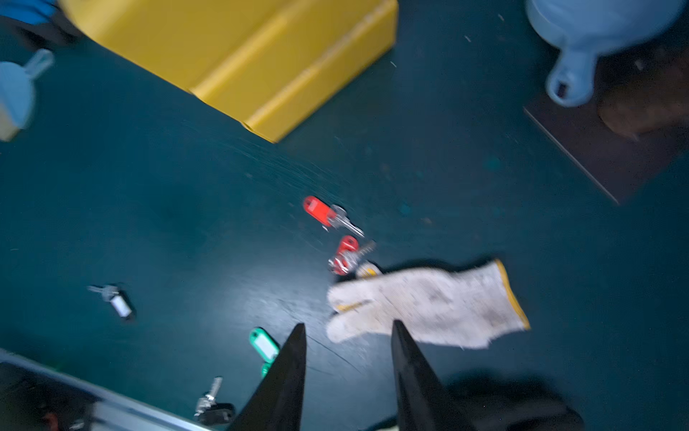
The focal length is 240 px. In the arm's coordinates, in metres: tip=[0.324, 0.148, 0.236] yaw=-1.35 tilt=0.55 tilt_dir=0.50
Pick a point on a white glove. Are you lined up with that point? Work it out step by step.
White glove: at (427, 301)
Where the gripper would land: (373, 259)
Gap right in the image ≈ 0.066 m
Gap up in the image ≈ -0.044 m
Image right, in the arm's axes = (cos(yaw), sin(yaw)) = (cos(-1.35), sin(-1.35)) = (0.219, -0.976)
Image up, in the arm's axes = (-sin(yaw), cos(yaw)) = (0.976, 0.219)
Move = gap right × image right + gap up × image up = 0.066 × (0.219, -0.976) + (-0.044) × (0.976, 0.219) = (-0.028, -0.074) m
Goal = tip + move = (0.324, 0.148) + (-0.028, -0.074) = (0.296, 0.074) m
Length of the move = √((-0.028)² + (-0.074)²) = 0.079 m
Lined up (within 0.02 m)? 0.079 ≥ 0.02, so no
